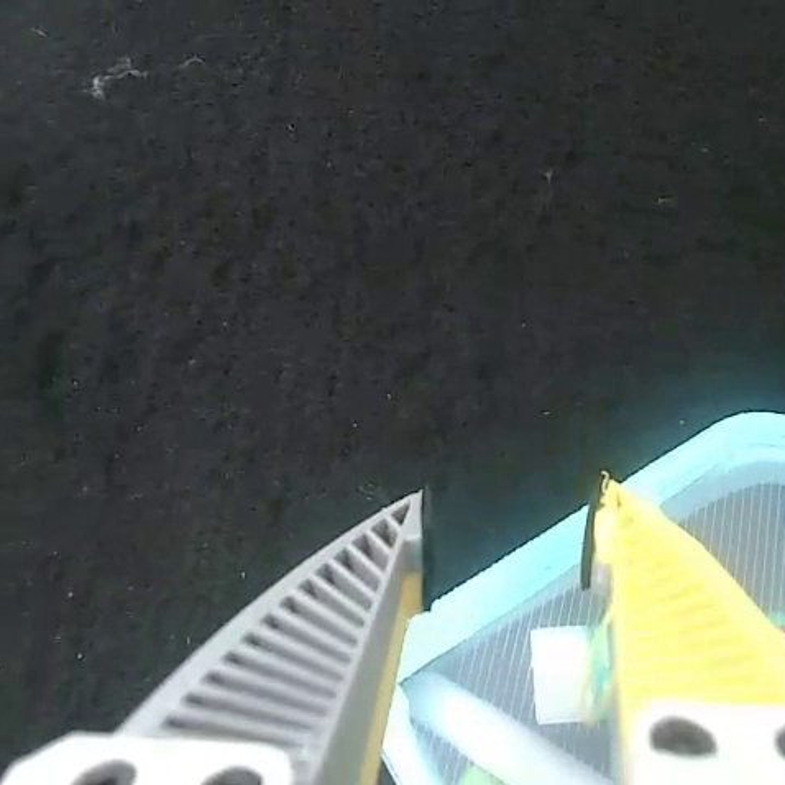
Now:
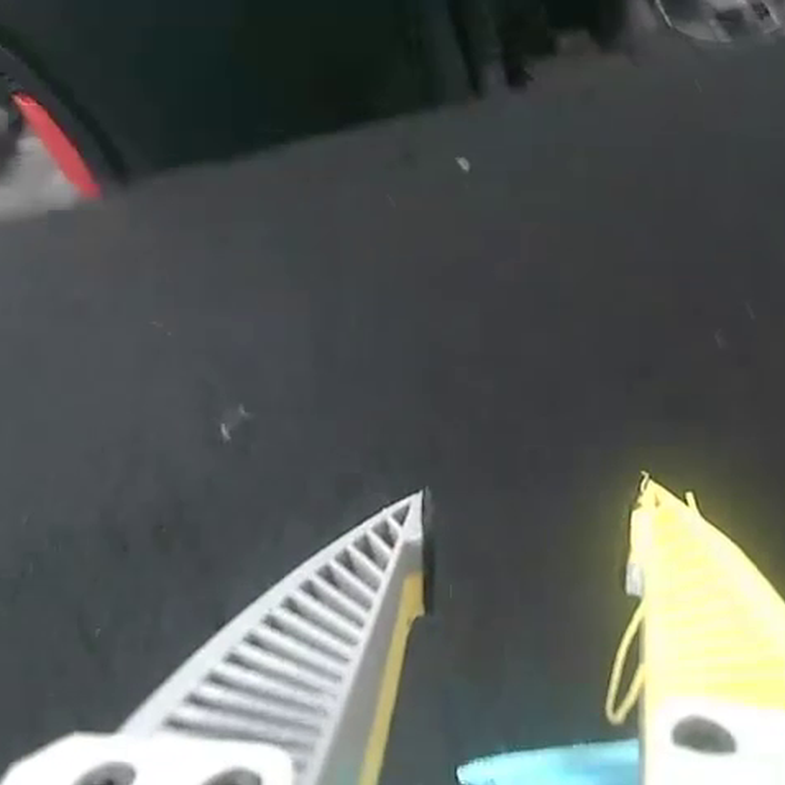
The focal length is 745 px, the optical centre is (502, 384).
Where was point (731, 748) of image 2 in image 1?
on the gripper
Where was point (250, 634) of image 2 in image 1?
on the gripper
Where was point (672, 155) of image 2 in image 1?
out of view
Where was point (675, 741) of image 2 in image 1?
on the gripper
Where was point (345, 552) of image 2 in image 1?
on the gripper
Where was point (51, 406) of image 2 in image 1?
out of view
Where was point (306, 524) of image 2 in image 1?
[203, 256]
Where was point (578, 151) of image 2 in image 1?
out of view
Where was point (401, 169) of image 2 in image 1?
out of view
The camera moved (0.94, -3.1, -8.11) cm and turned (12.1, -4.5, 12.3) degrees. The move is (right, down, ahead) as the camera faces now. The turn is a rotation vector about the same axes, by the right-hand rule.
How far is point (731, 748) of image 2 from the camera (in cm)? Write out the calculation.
In image 1: it moves with the camera, so can't triangulate
Depth ~ 7.5 cm
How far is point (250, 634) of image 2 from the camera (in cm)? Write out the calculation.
In image 1: it moves with the camera, so can't triangulate
Depth ~ 9.1 cm
